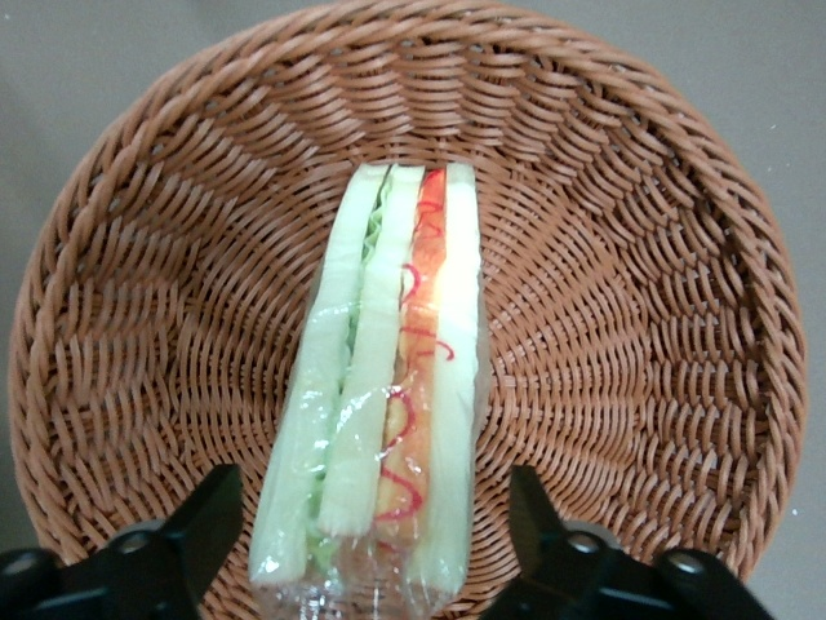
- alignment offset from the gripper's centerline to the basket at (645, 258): 4 in to the right, then 3 in up
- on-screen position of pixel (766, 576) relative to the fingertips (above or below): below
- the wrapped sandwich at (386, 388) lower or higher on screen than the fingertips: higher
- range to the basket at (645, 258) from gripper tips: 6 in
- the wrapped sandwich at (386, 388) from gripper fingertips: 2 in
